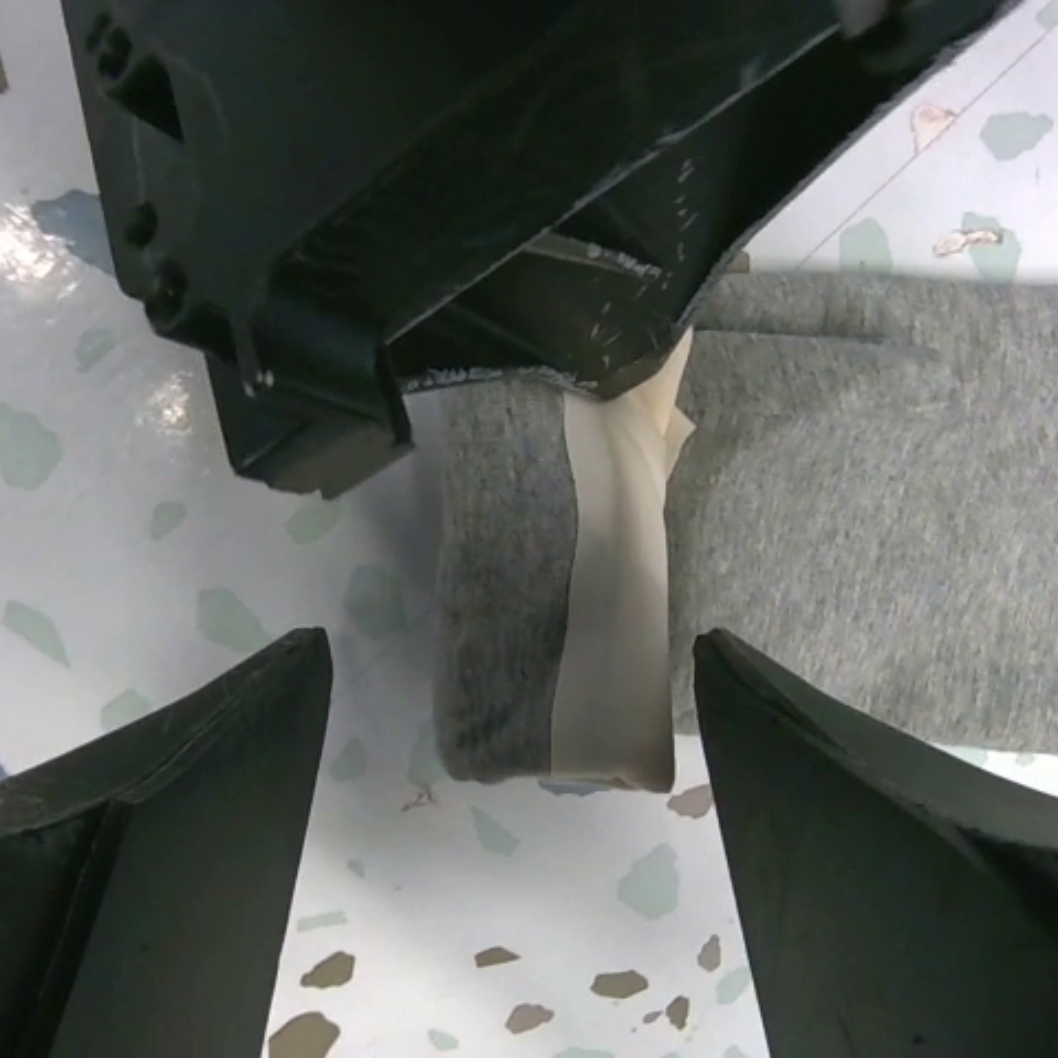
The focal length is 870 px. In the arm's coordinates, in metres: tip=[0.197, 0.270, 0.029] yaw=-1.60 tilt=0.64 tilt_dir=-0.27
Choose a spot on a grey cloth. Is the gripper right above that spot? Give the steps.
Grey cloth: pixel (935, 494)
Spot straight below the gripper: (507, 646)
Error right in the image ≈ 0.086 m
Error up in the image ≈ 0.023 m
Image right, in the arm's axes = (cos(yaw), sin(yaw)) = (cos(-1.60), sin(-1.60)) = (-0.029, -1.000)
Image up, in the arm's axes = (-sin(yaw), cos(yaw)) = (1.000, -0.029)
Move = error right * image right + error up * image up = 0.086 * (-0.029, -1.000) + 0.023 * (1.000, -0.029) = (0.021, -0.087) m
Goal = tip + move = (0.197, 0.270) + (0.021, -0.087) = (0.218, 0.183) m
Distance to move = sqrt(0.021^2 + (-0.087)^2) = 0.089 m
Lined up (within 0.02 m)? 0.089 >= 0.02, so no
